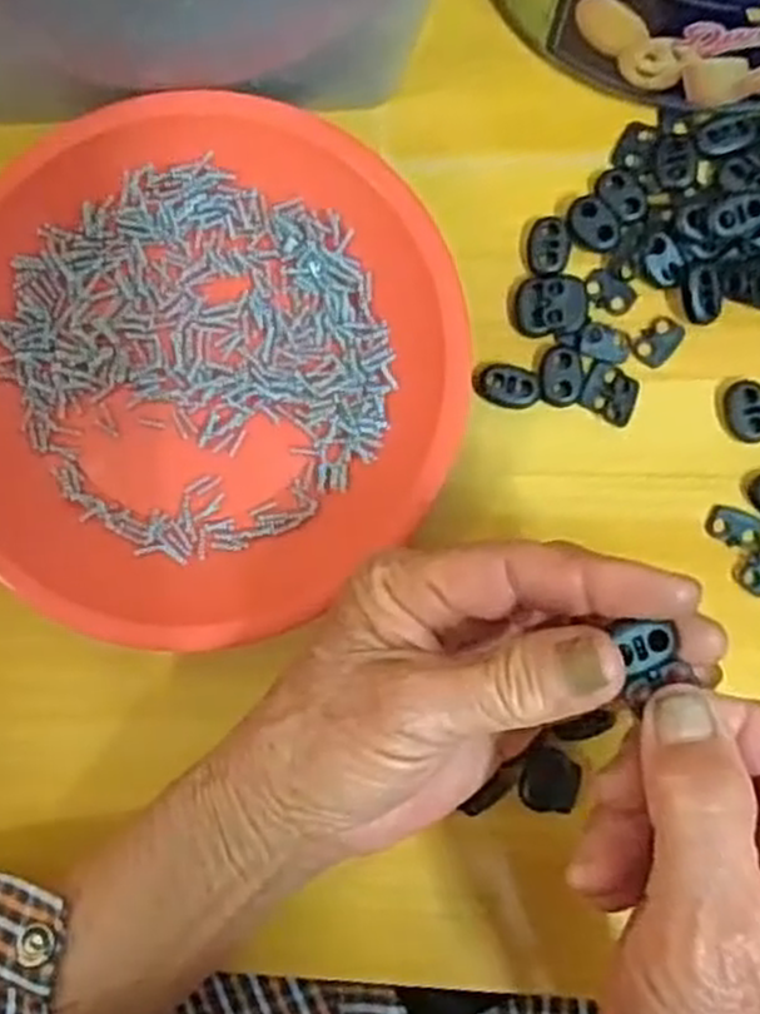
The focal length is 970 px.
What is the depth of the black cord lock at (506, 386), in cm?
34.8
